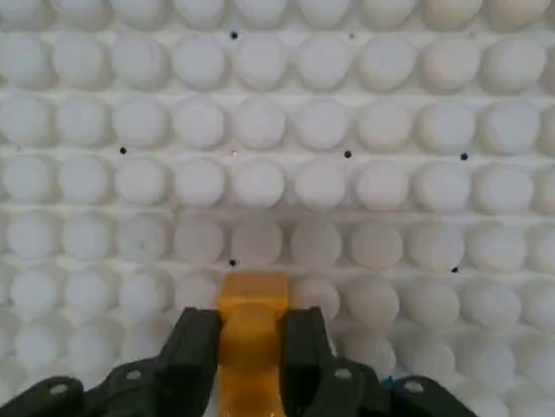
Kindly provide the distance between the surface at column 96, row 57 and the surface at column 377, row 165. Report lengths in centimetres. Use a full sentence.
distance from the surface at column 96, row 57 to the surface at column 377, row 165 is roughly 15.5 centimeters
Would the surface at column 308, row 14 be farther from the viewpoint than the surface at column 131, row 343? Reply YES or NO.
NO
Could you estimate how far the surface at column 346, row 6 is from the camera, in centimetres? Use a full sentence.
In this image, the depth of the surface at column 346, row 6 is roughly 19.0 centimeters.
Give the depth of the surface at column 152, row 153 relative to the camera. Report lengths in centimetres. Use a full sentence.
In this image, the depth of the surface at column 152, row 153 is roughly 21.1 centimeters.
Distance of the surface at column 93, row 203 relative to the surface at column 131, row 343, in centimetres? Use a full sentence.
distance from the surface at column 131, row 343 to the surface at column 93, row 203 is roughly 8.1 centimeters
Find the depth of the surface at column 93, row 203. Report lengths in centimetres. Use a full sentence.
The distance between the lens and the surface at column 93, row 203 is 21.2 centimeters.
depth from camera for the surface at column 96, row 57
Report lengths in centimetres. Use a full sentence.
Looking through the camera, the surface at column 96, row 57 is about 20.1 centimeters away.
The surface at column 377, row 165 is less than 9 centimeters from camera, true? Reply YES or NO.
NO
